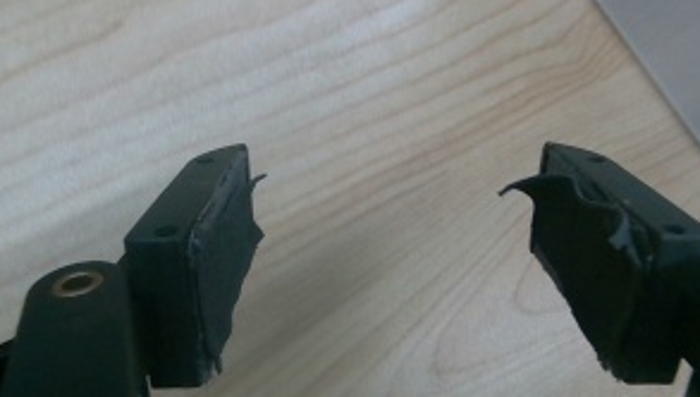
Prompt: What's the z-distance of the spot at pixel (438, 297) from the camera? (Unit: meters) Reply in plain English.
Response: Roughly 0.146 m.

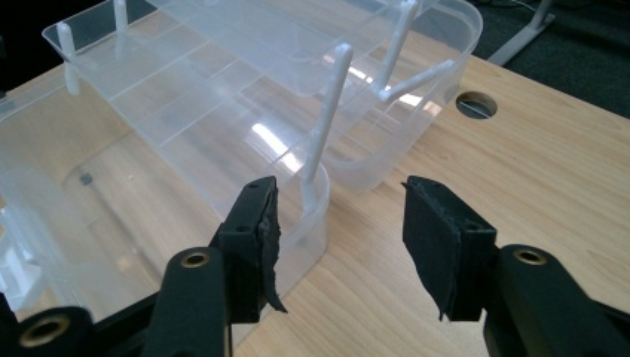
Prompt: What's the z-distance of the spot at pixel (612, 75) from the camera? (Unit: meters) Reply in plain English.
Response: Roughly 1.287 m.

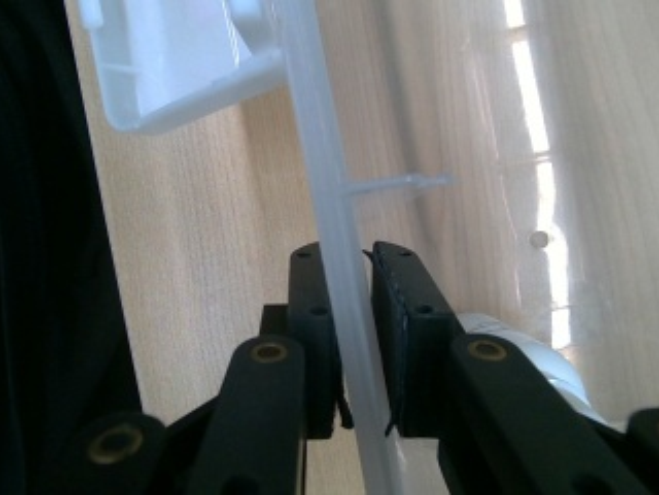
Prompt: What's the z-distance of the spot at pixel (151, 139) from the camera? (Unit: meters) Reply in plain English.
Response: Roughly 0.166 m.

